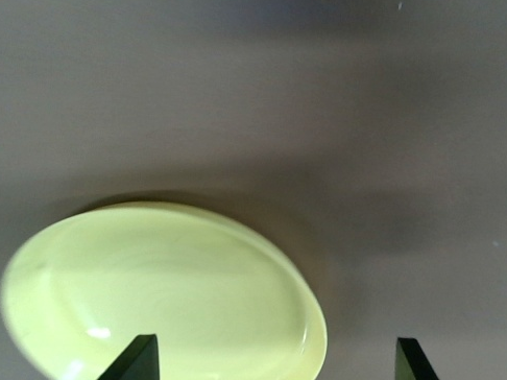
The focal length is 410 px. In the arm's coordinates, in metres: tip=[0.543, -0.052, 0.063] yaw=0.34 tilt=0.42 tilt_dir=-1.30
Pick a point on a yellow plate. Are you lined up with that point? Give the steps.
Yellow plate: pixel (180, 272)
Where the gripper would land: (288, 260)
Gap right in the picture ≈ -0.063 m
Gap up in the picture ≈ -0.020 m
Picture right, in the arm's axes = (cos(yaw), sin(yaw)) = (cos(0.34), sin(0.34)) = (0.943, 0.333)
Picture up, in the arm's axes = (-sin(yaw), cos(yaw)) = (-0.333, 0.943)
Move = gap right · picture right + gap up · picture up = -0.063 · (0.943, 0.333) + (-0.020) · (-0.333, 0.943) = (-0.053, -0.040) m
Goal = tip + move = (0.543, -0.052) + (-0.053, -0.040) = (0.490, -0.092) m
Length of the move = √((-0.053)² + (-0.040)²) = 0.066 m
Lined up (within 0.02 m)? 0.066 ≥ 0.02, so no
